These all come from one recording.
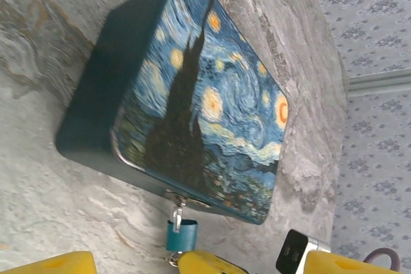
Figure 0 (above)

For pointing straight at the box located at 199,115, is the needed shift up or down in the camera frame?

Up in the wrist-cam view.

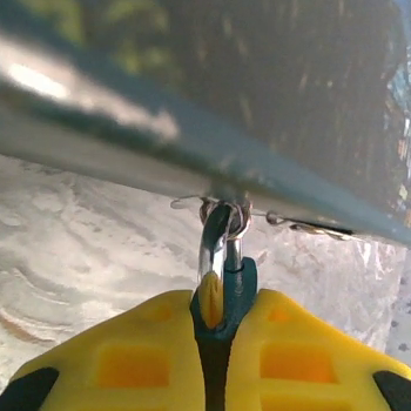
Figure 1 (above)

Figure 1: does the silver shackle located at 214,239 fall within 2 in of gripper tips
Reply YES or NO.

YES

